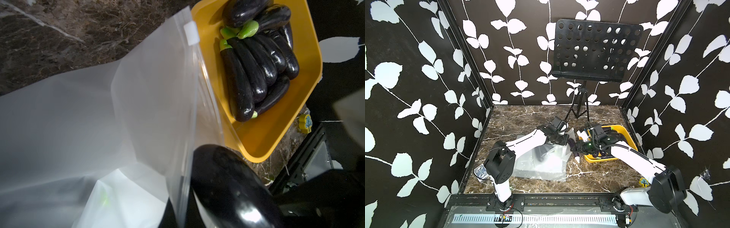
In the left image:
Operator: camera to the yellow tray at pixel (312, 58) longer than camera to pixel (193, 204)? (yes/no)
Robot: Yes
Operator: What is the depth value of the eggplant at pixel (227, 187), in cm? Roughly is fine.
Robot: Its depth is about 7 cm.
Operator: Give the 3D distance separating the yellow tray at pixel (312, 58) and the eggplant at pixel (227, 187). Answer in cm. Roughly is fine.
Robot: The distance is about 45 cm.
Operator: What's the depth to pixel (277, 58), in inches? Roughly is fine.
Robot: About 11 in.
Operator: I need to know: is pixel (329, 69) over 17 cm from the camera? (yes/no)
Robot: Yes
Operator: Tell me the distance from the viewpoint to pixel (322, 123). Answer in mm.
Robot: Roughly 468 mm.
